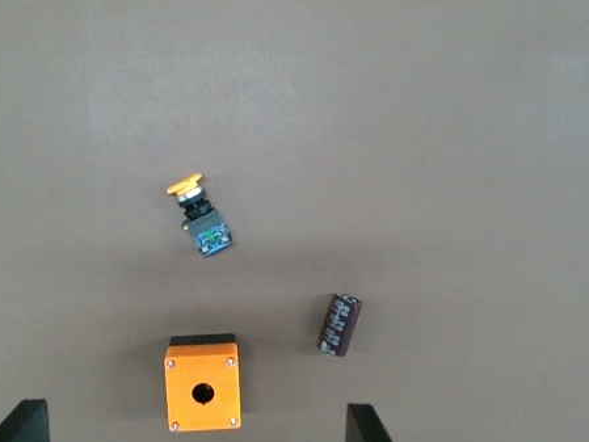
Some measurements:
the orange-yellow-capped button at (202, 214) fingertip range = 357 millimeters
